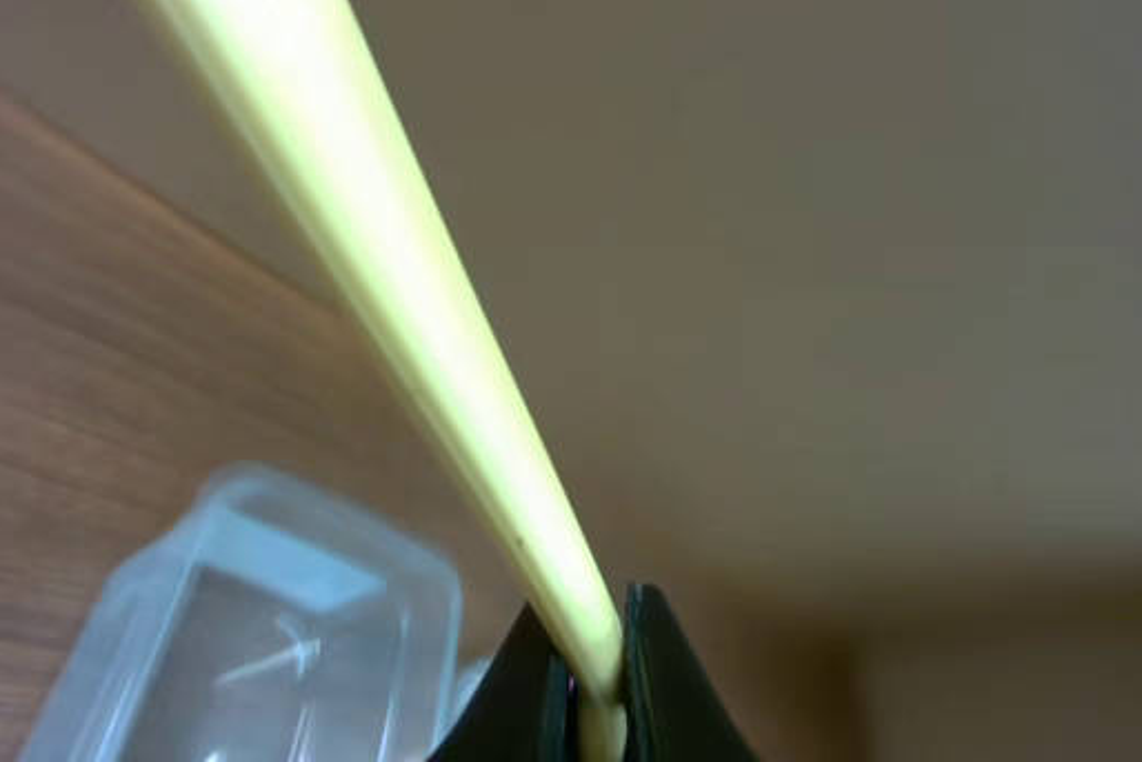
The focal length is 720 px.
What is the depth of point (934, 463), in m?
0.607
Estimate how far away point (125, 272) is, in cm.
37.7
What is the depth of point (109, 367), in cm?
35.2
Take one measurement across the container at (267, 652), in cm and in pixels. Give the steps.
Actual size ≈ 15.6 cm
Opposite edges: (94, 613), (458, 613)
Apparent size = 458 − 94 = 364 px
